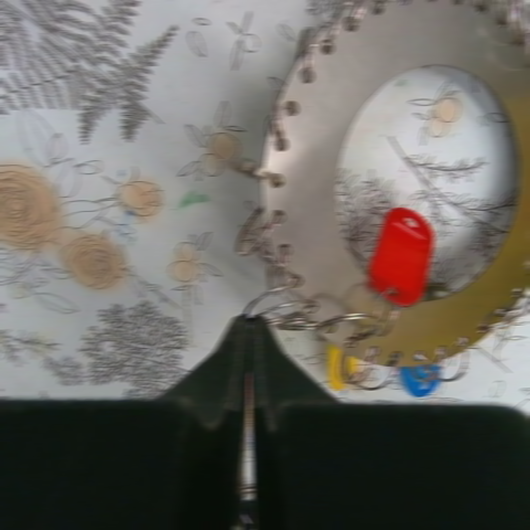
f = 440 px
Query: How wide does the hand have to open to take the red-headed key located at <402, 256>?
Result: I'd estimate 21 mm.
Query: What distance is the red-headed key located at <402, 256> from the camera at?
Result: Somewhere near 157 mm.
